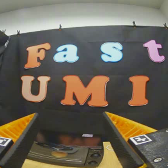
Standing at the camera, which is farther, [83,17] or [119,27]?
[83,17]

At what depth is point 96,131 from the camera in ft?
3.013

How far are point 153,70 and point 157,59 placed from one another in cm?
15.2

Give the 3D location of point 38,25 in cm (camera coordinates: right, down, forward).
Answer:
(-86.1, -129.3, 210.3)

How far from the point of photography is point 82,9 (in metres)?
2.211

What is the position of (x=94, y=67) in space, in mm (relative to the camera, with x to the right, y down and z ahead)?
(88, -157, 1043)

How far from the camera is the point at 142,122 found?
906 millimetres

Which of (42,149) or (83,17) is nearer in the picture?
(42,149)

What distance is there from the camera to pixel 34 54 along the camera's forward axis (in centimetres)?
112.5

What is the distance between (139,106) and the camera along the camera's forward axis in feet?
3.084

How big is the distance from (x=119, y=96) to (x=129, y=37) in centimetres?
66.4

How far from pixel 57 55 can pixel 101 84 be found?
1.588ft

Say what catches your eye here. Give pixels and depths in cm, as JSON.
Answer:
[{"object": "oven", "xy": [66, 150], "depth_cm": 43.4}]

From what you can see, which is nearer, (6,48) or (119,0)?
(6,48)

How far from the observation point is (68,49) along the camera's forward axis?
1108 millimetres

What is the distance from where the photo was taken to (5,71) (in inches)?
42.22

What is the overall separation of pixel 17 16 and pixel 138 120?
3066 mm

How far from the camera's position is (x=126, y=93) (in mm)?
970
